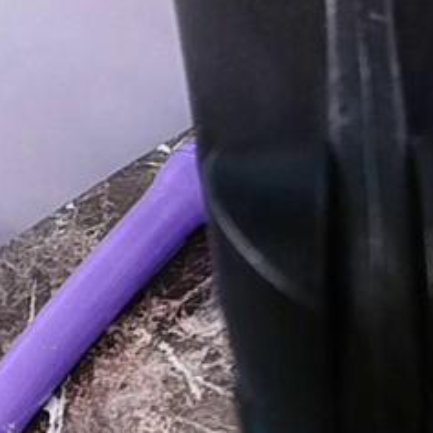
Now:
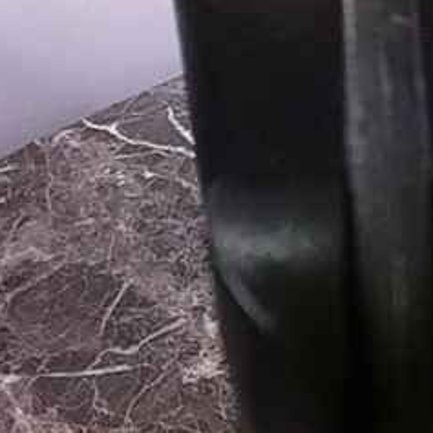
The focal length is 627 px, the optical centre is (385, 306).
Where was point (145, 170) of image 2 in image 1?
hidden
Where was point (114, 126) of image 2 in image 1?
hidden
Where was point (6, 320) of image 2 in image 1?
hidden
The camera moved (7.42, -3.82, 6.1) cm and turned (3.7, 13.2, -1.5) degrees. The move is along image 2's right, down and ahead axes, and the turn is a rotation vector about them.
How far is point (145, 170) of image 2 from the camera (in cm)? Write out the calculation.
Match in image 1: hidden, so can't triangulate
Depth by eye ≈ 37.2 cm
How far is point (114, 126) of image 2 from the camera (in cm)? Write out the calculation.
Match in image 1: hidden, so can't triangulate
Depth by eye ≈ 42.2 cm
